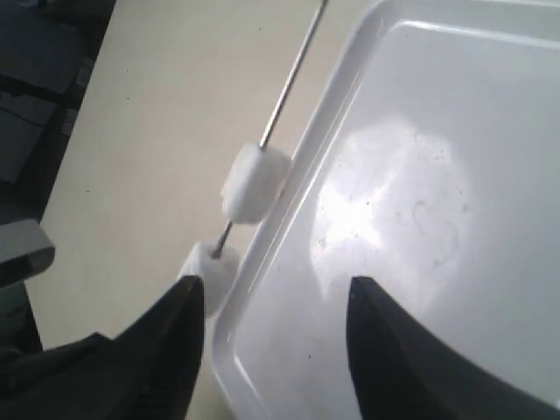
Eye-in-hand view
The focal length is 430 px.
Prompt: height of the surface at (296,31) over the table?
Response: 0.0cm.

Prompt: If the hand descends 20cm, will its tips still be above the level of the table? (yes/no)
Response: No.

